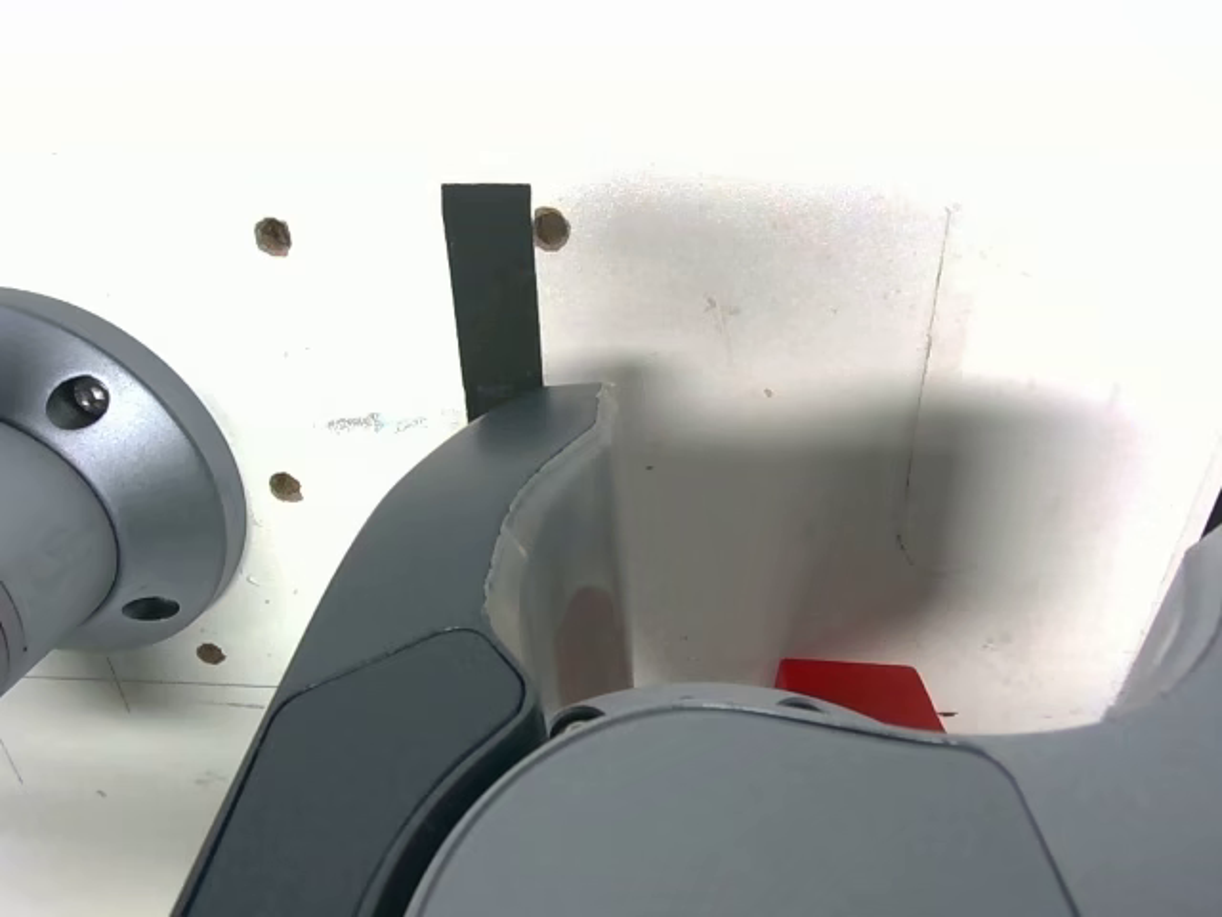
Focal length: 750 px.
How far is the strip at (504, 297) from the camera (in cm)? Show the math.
Actual span ≈ 2.0 cm
Endpoints: (453, 303), (537, 294)
Apparent span = √((537 − 453)² + (303 − 294)²) = 84 px
Distance from the camera = focal length × actual span / apparent span = 750 × 2.0 / 84 = 17.9 cm
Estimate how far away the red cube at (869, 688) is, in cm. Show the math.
Actual span ≈ 4.3 cm
Endpoints: (778, 671), (932, 701)
Apparent span = √((932 − 778)² + (701 − 671)²) = 157 px
Distance from the camera = focal length × actual span / apparent span = 750 × 4.3 / 157 = 20.5 cm
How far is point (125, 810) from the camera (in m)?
0.266
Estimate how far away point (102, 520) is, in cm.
18.1
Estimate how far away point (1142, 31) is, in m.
0.143
